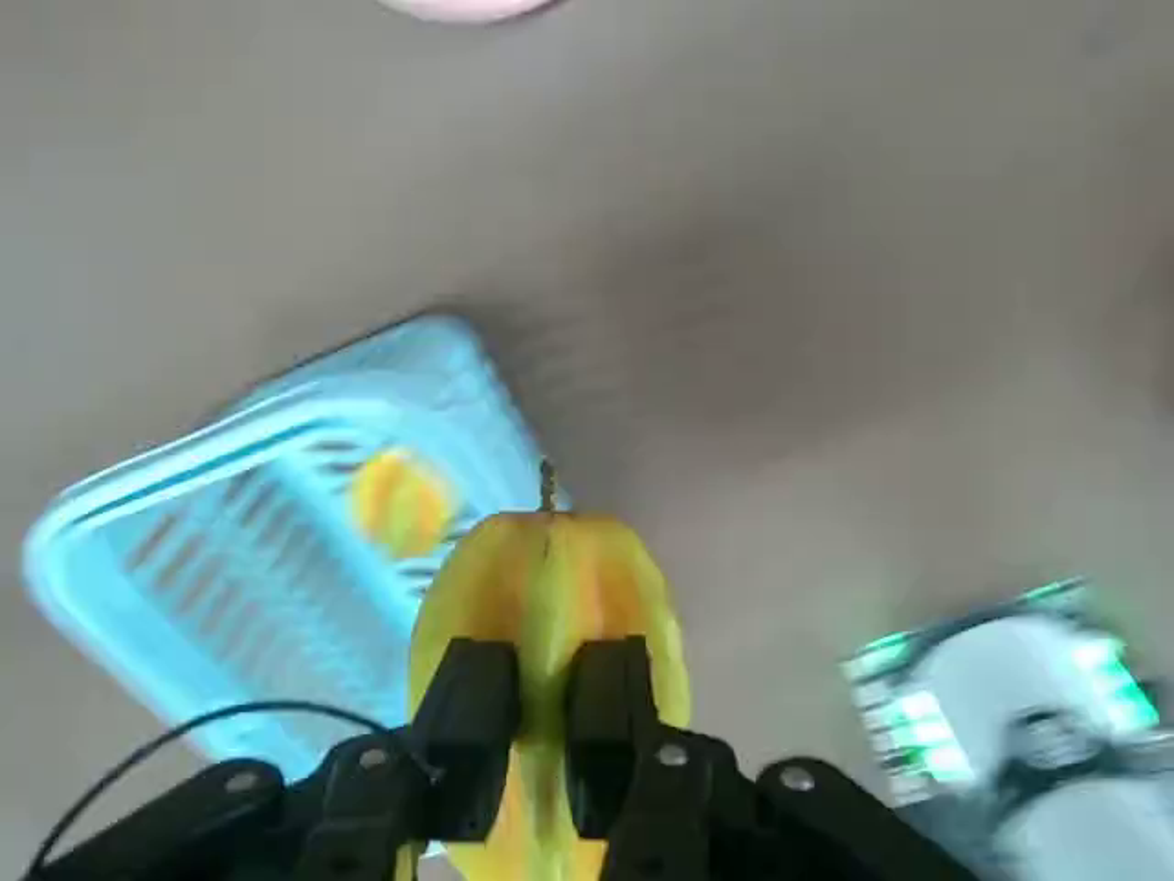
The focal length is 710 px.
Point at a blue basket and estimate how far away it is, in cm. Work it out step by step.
Position in the image: (206, 568)
Opposite edges: (113, 672), (532, 444)
Apparent size = sqrt((532 - 113)^2 + (672 - 444)^2) = 477 px
True size: about 27.7 cm
Depth = focal length * true size / apparent size = 710 * 27.7 / 477 = 41.2 cm
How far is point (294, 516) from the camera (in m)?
0.513
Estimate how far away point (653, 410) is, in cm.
49.9
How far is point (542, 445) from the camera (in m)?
0.513
